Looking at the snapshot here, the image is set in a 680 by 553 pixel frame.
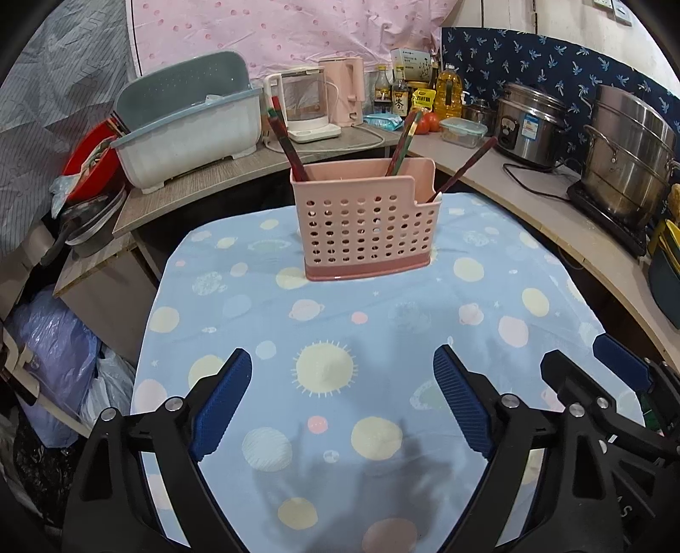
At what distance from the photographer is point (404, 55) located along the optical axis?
2.730 ft

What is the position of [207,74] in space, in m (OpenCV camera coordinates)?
(-0.386, -0.585, 0.514)

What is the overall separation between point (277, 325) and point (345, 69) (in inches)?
29.85

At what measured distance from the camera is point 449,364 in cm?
9.8

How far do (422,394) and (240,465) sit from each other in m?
0.20

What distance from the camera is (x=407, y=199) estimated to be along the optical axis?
29.1 cm

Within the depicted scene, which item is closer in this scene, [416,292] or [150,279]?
[416,292]

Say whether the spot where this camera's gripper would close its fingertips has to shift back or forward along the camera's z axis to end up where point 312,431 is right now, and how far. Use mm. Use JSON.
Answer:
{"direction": "forward", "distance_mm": 87}

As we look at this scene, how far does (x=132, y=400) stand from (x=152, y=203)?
0.45 meters

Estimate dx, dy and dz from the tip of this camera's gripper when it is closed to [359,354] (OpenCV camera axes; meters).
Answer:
(0.021, 0.050, 0.148)

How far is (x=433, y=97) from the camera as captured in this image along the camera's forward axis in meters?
0.79

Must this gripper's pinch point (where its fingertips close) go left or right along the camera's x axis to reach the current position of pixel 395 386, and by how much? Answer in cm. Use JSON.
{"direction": "right", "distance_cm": 5.6}

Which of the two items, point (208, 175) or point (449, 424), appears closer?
point (449, 424)

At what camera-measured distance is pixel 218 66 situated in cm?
50.0

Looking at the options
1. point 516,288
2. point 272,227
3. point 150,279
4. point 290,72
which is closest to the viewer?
point 516,288

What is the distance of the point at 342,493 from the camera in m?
0.17

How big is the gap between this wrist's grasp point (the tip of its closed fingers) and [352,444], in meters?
0.14

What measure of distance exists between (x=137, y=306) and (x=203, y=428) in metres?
0.77

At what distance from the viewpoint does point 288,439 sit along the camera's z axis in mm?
211

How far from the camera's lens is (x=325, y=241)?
32.1cm

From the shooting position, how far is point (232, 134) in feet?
1.75

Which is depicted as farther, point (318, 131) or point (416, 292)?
point (318, 131)

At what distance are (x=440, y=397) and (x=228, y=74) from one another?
0.88 metres

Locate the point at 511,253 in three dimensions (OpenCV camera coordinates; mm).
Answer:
(297, -39, 383)

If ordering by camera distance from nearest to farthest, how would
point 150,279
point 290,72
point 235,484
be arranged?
point 235,484, point 290,72, point 150,279

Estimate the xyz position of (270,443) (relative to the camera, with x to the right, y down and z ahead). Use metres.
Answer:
(-0.067, 0.160, 0.207)

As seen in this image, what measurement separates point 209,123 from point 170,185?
0.18 metres
